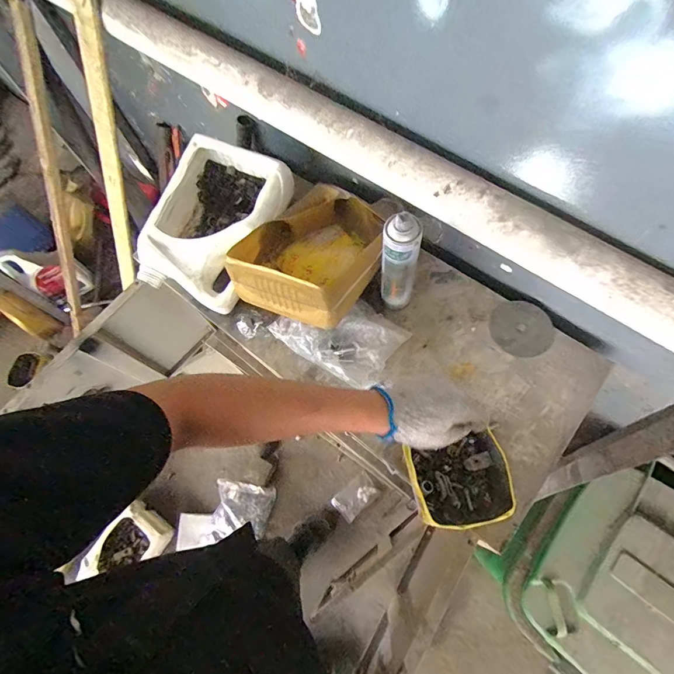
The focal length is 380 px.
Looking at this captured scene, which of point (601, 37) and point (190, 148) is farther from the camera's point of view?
point (190, 148)

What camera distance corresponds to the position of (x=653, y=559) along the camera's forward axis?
680mm

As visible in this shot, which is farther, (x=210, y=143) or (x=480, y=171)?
(x=210, y=143)

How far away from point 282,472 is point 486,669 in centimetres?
81.5

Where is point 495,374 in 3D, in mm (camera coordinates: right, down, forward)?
(264, 63, 637)

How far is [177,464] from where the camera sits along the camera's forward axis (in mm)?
1317

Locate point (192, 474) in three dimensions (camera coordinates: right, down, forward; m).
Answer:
(-0.503, 0.478, 1.328)

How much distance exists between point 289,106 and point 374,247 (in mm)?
256

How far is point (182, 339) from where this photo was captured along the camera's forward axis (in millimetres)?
1031

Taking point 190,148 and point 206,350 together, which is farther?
point 206,350

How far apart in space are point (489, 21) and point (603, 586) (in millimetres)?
892

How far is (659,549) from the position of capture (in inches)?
26.84

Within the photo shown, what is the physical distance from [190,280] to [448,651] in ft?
4.154

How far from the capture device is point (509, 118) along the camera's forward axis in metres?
0.477

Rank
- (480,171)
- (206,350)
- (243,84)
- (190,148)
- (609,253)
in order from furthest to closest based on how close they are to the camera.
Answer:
(206,350), (190,148), (243,84), (480,171), (609,253)

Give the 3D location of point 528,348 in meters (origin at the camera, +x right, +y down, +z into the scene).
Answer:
(0.324, 0.019, 0.644)

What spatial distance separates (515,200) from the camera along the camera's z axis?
0.499 m

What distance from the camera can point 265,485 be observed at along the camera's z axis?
1.301m

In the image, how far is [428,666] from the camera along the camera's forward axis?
3.670 ft

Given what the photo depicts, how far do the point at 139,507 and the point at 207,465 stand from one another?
0.844 ft

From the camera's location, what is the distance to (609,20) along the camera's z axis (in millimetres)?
350

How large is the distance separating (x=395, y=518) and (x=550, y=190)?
108.2cm

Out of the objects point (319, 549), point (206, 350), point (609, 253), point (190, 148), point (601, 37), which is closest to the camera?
point (601, 37)
